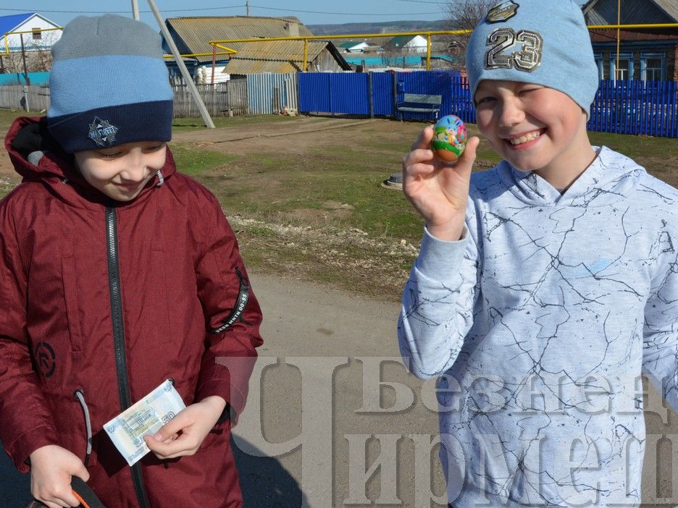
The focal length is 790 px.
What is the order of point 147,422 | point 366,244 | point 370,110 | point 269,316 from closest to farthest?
point 147,422 → point 269,316 → point 366,244 → point 370,110

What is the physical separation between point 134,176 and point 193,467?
0.77 m

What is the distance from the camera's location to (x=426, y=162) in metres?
1.55

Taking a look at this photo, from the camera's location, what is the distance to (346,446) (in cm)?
391

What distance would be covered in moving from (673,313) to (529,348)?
40 cm

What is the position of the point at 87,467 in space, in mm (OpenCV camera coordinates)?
(-633, 537, 2025)

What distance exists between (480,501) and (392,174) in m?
11.5

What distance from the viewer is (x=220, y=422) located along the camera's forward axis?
2119 mm

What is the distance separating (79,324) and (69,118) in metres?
0.50

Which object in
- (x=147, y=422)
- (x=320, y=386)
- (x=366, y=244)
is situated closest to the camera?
(x=147, y=422)

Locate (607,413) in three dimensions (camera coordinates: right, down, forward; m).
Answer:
(0.59, 0.35, 1.73)

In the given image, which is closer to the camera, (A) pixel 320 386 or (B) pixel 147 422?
(B) pixel 147 422

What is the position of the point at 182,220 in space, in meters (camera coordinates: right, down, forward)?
(-0.41, -0.09, 2.09)

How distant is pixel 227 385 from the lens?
6.87ft

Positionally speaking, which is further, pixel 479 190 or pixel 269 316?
pixel 269 316

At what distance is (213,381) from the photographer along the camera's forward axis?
2100 mm

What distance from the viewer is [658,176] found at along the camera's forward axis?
577 inches

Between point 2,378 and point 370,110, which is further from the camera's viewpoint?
point 370,110

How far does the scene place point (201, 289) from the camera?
85.3 inches

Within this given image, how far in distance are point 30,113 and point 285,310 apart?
104ft

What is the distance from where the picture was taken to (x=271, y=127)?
25.9m

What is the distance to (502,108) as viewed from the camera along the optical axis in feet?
5.42

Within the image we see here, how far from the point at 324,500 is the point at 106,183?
208 cm
